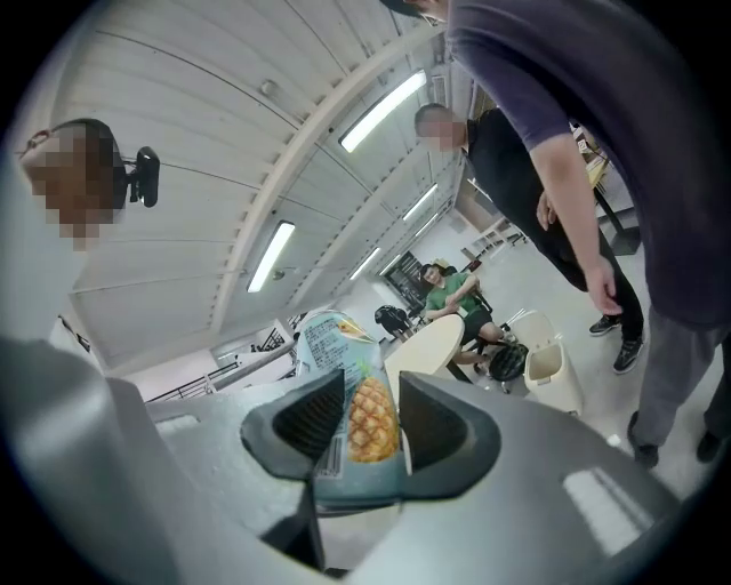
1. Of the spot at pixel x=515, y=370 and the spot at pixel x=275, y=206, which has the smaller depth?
The spot at pixel x=515, y=370 is closer.
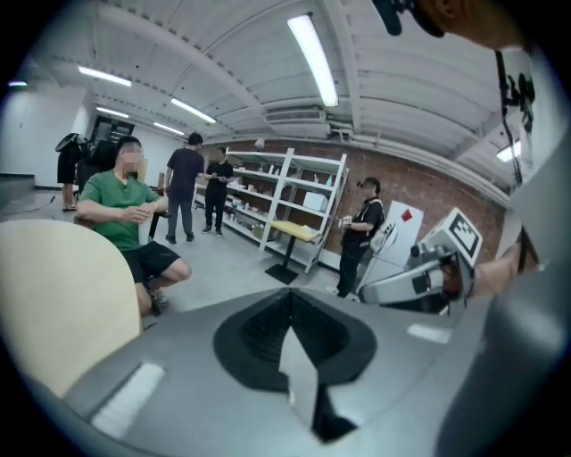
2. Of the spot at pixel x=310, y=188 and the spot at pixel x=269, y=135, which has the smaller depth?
The spot at pixel x=310, y=188 is closer.
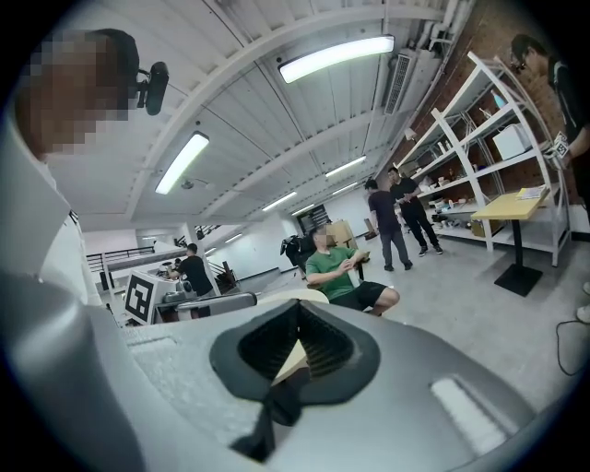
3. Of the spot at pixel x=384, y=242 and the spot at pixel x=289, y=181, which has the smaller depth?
The spot at pixel x=384, y=242 is closer.
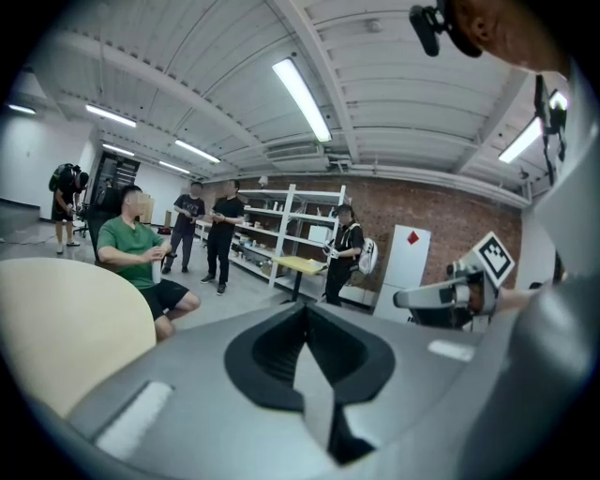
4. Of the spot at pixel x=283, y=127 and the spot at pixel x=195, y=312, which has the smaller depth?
The spot at pixel x=195, y=312 is closer.
